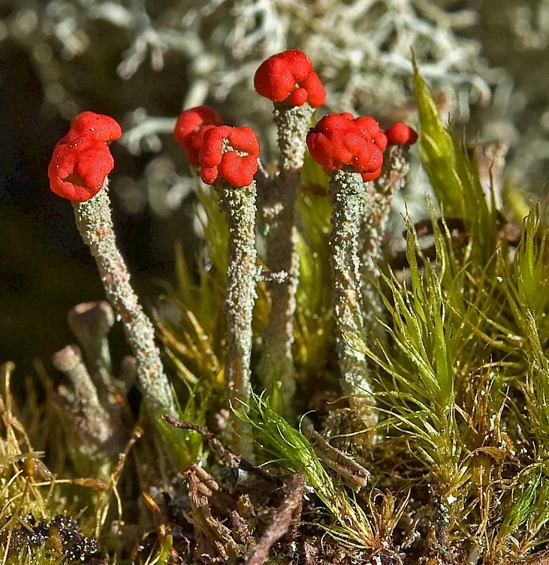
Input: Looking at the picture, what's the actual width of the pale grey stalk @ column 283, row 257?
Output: Around 0.2 centimetres.
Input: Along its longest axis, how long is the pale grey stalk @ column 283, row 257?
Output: Around 2.0 centimetres.
